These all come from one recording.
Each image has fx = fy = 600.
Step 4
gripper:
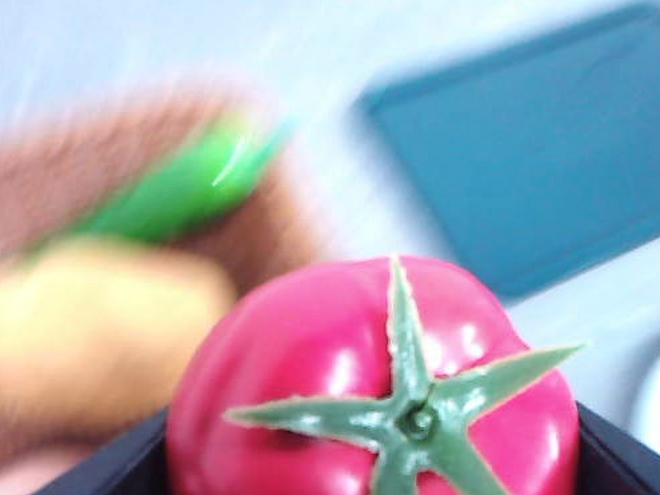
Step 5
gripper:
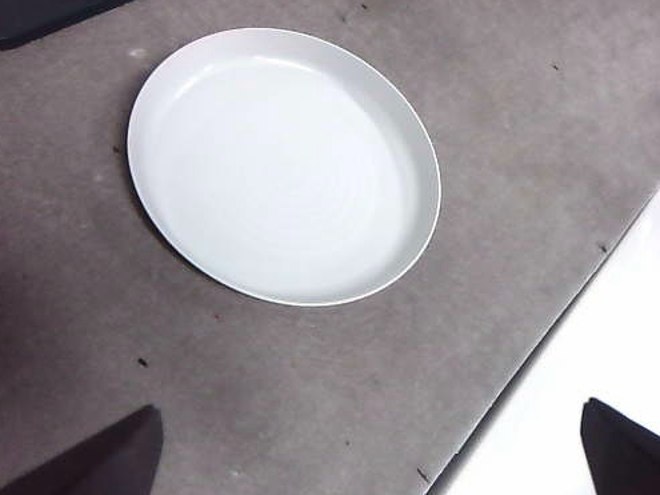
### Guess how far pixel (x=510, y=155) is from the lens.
44.0cm.

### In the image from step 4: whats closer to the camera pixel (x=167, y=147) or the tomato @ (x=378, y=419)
The tomato @ (x=378, y=419).

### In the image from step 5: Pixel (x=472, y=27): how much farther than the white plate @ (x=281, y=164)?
11.0cm.

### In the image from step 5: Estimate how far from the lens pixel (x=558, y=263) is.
41.2cm.

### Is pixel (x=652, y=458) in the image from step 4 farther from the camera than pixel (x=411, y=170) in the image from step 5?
Nope.

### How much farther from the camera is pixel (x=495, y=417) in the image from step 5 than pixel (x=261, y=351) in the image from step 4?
24.1cm.

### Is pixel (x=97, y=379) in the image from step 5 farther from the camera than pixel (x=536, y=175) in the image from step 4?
Nope.

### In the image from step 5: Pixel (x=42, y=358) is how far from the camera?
29.6cm.

